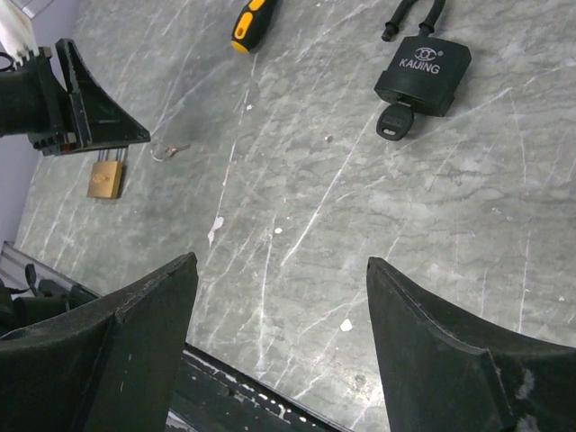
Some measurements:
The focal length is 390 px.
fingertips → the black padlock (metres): 0.204
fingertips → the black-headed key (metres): 0.187
